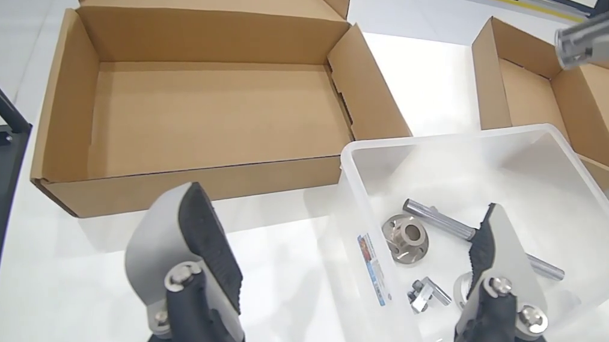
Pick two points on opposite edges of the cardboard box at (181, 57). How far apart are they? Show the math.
Physical span ≈ 33.4 cm
Edges: (49, 75), (360, 33)
Span in the image = √((360 − 49)² + (75 − 33)²) = 314 px
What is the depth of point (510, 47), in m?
0.553
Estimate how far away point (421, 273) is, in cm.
31.8
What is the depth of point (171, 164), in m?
0.297
